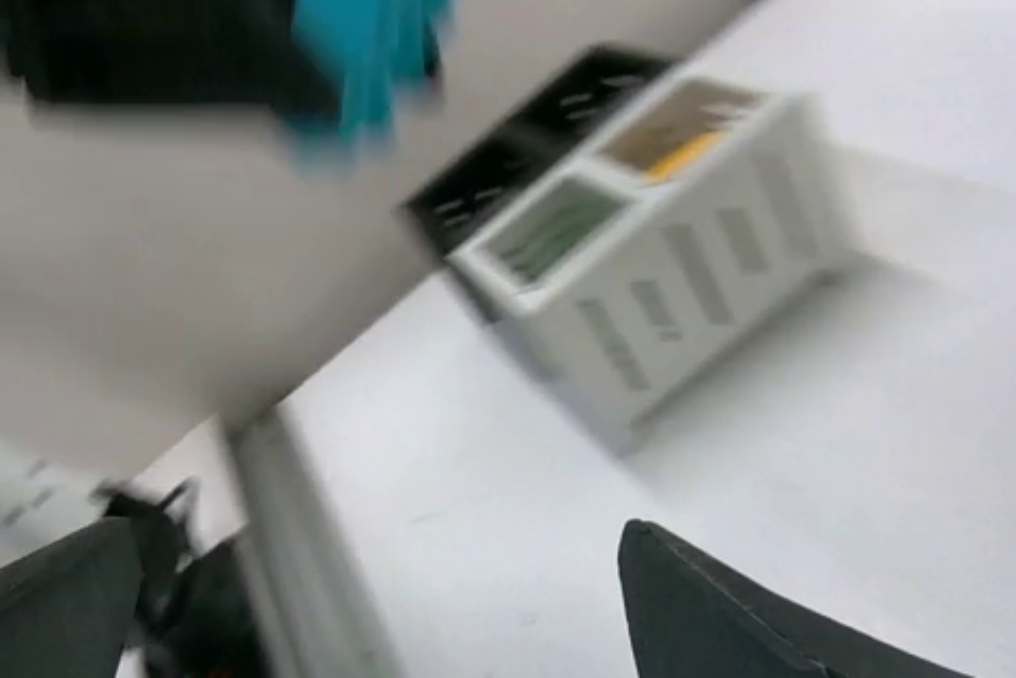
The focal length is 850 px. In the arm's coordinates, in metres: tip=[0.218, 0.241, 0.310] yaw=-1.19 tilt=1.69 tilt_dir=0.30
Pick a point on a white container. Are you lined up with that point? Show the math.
White container: pixel (681, 244)
Going straight down, the gripper lands: below the image
Gap right in the image ≈ 0.065 m
Gap up in the image ≈ 0.314 m
Image right, in the arm's axes = (cos(yaw), sin(yaw)) = (cos(-1.19), sin(-1.19)) = (0.372, -0.928)
Image up, in the arm's axes = (-sin(yaw), cos(yaw)) = (0.928, 0.372)
Move = gap right × image right + gap up × image up = 0.065 × (0.372, -0.928) + 0.314 × (0.928, 0.372) = (0.316, 0.056) m
Target = tip + move = (0.218, 0.241) + (0.316, 0.056) = (0.534, 0.297) m
Length of the move = √(0.316² + 0.056²) = 0.321 m
Lined up (within 0.02 m)? 0.321 ≥ 0.02, so no
